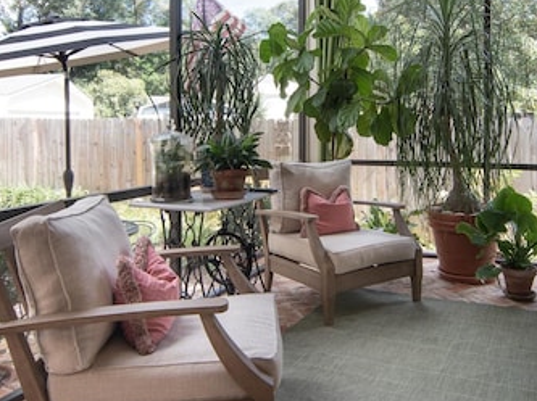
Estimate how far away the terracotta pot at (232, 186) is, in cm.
324.0
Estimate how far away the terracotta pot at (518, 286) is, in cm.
383.0
